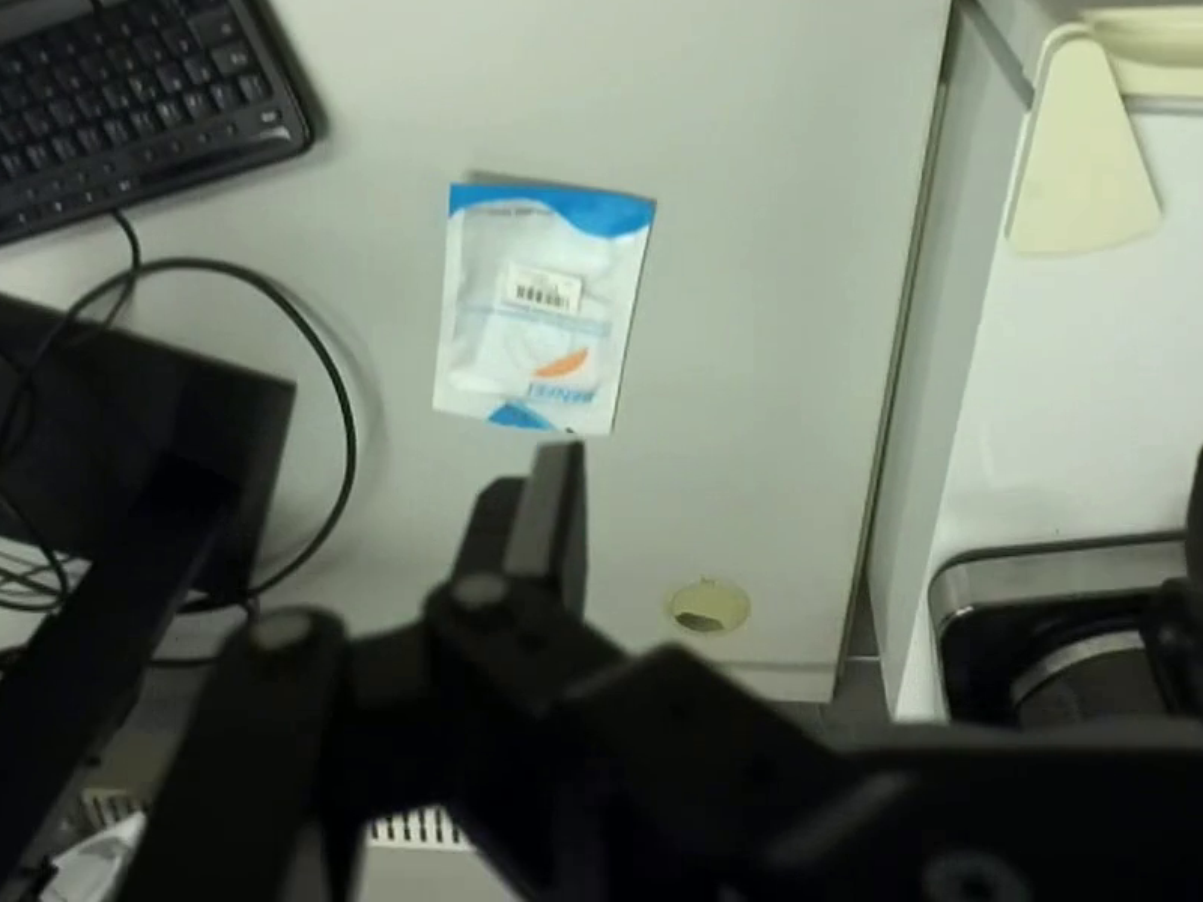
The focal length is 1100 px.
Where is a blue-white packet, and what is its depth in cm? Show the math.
Pixel: (545, 307)
Opposite edges: (442, 294), (633, 320)
Apparent span = √((633 − 442)² + (320 − 294)²) = 193 px
Real span ≈ 13.6 cm
Depth = focal length × real span / apparent span = 1100 × 13.6 / 193 = 77.5 cm
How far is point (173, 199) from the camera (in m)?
0.764
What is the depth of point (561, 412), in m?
0.823
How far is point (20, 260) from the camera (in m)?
0.798
